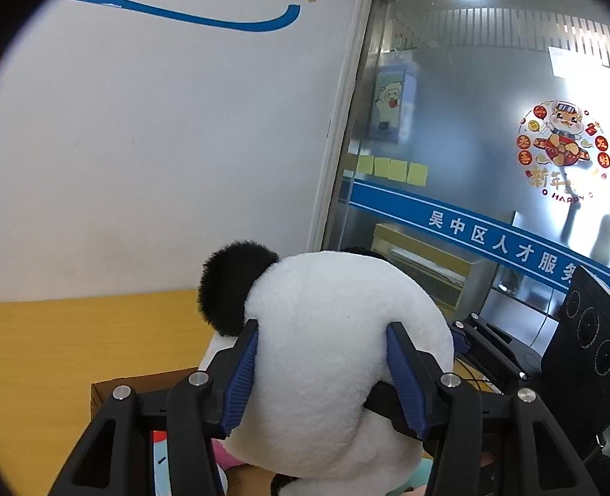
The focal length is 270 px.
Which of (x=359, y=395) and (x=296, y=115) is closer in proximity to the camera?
(x=359, y=395)

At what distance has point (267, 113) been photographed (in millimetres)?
840

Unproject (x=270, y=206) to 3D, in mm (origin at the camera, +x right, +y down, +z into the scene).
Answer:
(-126, -152, 983)

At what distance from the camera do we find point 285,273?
0.14m

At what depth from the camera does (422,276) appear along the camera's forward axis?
0.89 metres

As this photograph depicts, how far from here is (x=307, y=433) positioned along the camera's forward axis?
100 millimetres

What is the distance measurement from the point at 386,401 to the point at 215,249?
2.897 ft

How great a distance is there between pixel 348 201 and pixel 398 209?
25.8 centimetres

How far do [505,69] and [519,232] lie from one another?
20.83 inches

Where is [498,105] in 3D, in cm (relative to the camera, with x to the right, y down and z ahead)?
(58.4, -44.7, 59.6)

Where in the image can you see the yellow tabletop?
[57,345]

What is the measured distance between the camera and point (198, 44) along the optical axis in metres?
0.61

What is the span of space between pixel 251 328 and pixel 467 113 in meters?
0.92

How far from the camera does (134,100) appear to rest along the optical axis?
0.58 meters

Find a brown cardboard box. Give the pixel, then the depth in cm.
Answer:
(137,383), 38.0 cm

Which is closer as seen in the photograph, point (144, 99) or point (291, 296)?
point (291, 296)

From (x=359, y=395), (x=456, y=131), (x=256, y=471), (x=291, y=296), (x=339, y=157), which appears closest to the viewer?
(x=359, y=395)

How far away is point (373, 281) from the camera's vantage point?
125 millimetres

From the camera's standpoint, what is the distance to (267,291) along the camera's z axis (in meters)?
0.13
